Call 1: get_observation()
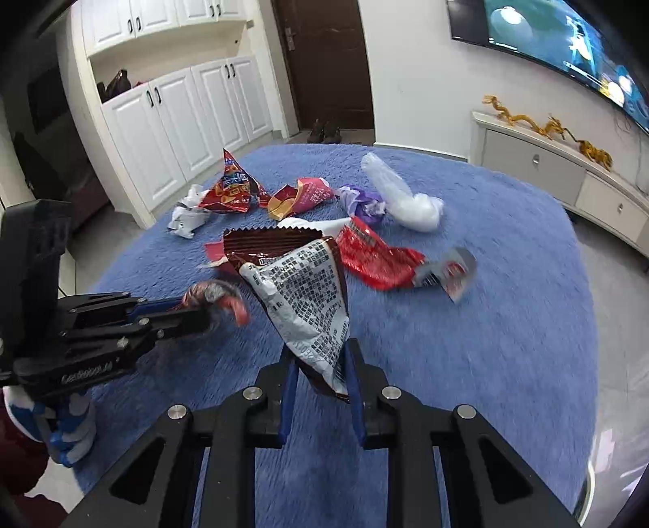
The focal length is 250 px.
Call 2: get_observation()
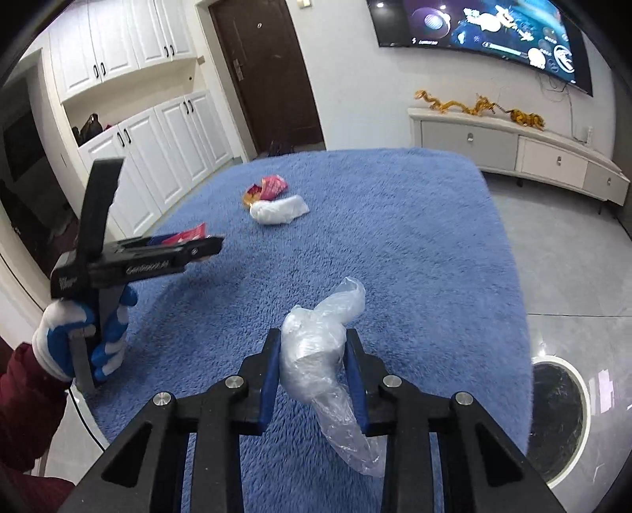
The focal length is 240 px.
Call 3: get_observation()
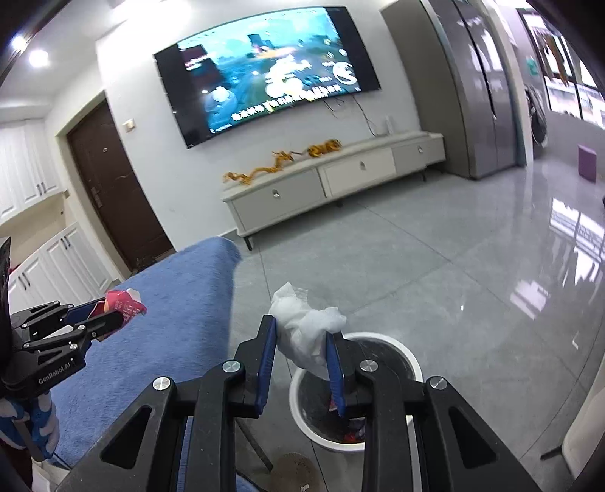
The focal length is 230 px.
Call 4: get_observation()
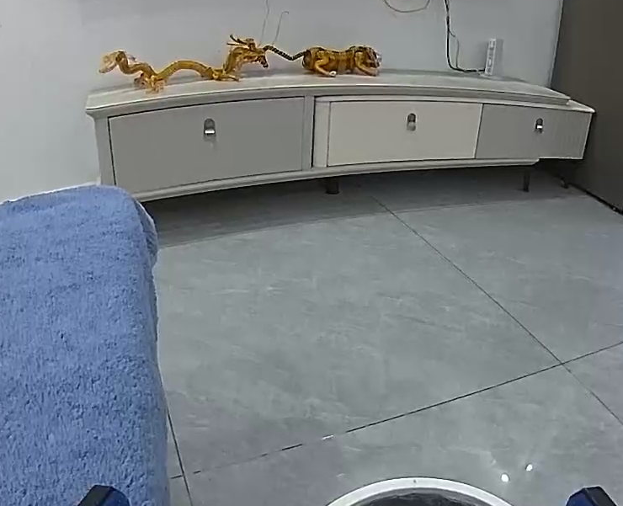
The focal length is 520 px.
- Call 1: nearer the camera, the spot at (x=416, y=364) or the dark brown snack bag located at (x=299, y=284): The dark brown snack bag located at (x=299, y=284)
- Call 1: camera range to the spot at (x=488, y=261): 18 cm
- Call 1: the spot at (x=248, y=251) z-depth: 9 cm
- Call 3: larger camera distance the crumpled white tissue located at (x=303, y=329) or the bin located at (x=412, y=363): The bin
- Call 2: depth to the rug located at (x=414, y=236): 23 cm
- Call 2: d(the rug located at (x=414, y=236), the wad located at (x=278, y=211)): 16 cm
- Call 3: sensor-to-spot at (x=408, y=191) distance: 159 cm
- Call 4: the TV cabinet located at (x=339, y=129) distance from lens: 155 cm
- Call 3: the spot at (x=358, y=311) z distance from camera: 86 cm
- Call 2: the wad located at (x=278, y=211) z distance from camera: 29 cm
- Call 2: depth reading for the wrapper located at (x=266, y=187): 35 cm
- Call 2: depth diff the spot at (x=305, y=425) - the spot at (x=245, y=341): -6 cm
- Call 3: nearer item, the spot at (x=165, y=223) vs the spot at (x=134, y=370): The spot at (x=134, y=370)
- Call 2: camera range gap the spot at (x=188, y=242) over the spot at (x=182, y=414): 14 cm
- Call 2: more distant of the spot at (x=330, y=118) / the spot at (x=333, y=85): The spot at (x=330, y=118)
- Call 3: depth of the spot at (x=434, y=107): 138 cm
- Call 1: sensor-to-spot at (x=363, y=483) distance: 10 cm
